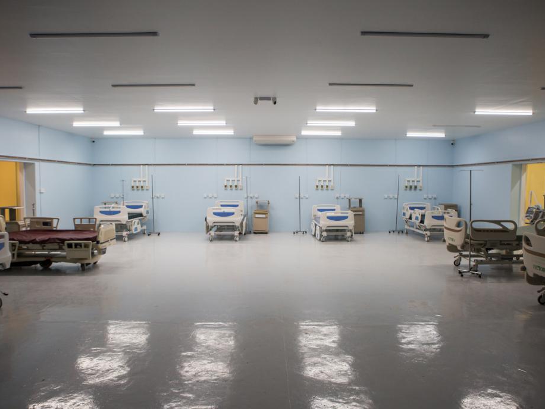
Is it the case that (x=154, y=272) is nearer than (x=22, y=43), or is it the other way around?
(x=22, y=43)

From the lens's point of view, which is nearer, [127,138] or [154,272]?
[154,272]

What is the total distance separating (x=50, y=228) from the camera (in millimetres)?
8257

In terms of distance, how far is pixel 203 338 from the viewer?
3.80 metres

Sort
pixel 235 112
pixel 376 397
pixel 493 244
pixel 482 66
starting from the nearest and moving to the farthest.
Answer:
pixel 376 397, pixel 482 66, pixel 493 244, pixel 235 112

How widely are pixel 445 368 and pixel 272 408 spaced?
5.67 ft

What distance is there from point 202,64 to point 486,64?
13.8ft

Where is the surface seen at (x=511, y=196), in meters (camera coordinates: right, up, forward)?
(7.27, 0.25, 10.14)

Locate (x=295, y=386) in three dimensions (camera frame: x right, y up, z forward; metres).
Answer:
(0.20, -1.56, 2.90)

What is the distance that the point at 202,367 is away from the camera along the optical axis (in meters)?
3.20

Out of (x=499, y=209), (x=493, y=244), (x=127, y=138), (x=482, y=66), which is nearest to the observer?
(x=482, y=66)

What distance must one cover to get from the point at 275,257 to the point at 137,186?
24.1ft

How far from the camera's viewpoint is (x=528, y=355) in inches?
134

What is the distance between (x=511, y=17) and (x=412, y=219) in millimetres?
8896

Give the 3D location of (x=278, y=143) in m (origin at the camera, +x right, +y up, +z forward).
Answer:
(0.21, 2.24, 12.48)

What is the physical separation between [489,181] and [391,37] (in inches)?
360

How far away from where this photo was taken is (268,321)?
426cm

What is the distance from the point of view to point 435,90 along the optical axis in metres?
6.32

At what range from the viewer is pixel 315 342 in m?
3.70

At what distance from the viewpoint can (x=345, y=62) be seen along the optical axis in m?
4.92

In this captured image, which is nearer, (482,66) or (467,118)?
(482,66)

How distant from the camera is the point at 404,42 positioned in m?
4.21

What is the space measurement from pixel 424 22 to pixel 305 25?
4.29 feet
